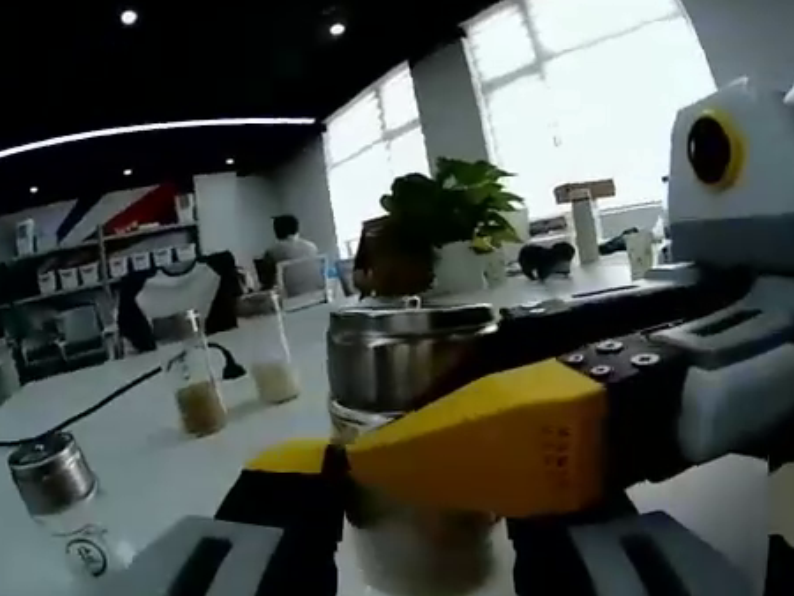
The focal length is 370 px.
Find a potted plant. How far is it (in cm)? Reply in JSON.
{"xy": [443, 221], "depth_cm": 96.6}
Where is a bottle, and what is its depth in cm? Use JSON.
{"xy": [270, 364], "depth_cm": 36.3}
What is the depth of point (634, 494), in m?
0.142
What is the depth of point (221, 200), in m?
4.640
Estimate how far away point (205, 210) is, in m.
4.468
